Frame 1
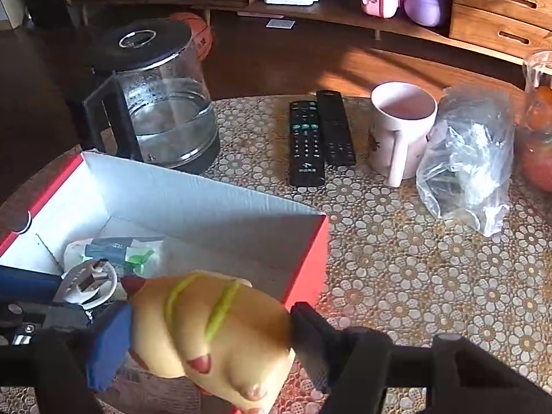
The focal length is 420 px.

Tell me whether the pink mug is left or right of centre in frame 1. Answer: Right.
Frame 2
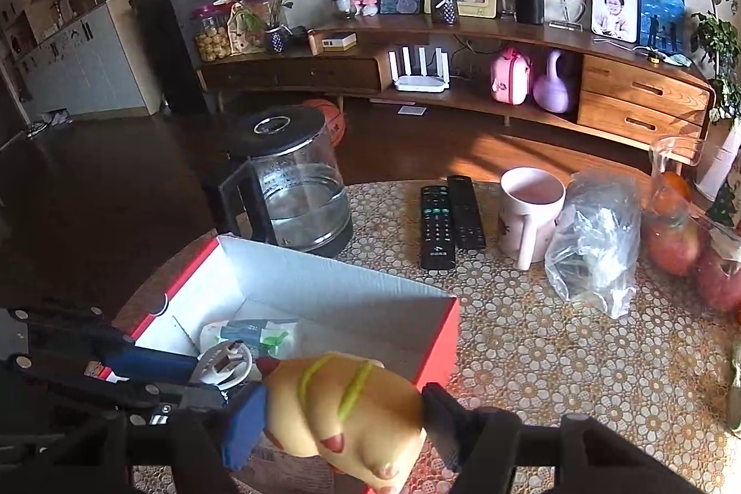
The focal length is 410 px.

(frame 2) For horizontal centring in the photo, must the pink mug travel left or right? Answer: Left.
